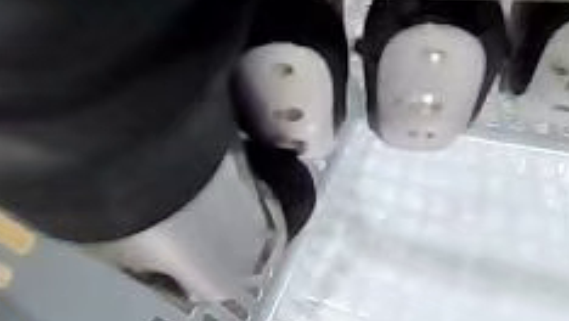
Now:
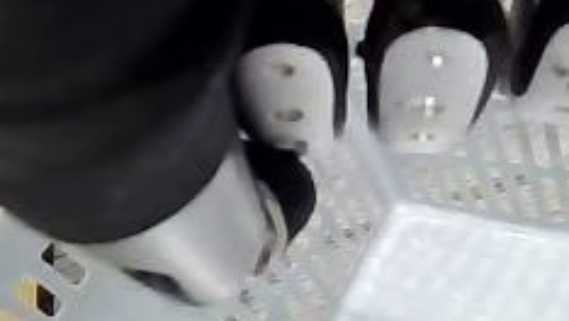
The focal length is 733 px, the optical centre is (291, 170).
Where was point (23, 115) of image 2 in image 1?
on the gripper
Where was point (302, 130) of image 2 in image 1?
on the gripper
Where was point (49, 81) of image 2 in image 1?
on the gripper
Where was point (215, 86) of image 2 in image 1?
on the gripper
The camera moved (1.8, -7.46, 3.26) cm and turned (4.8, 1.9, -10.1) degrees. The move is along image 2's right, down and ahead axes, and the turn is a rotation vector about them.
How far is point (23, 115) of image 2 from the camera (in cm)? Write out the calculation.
Match in image 1: it moves with the camera, so can't triangulate
Depth ≈ 6.6 cm
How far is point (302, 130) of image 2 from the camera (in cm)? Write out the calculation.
Match in image 1: it moves with the camera, so can't triangulate
Depth ≈ 10.1 cm
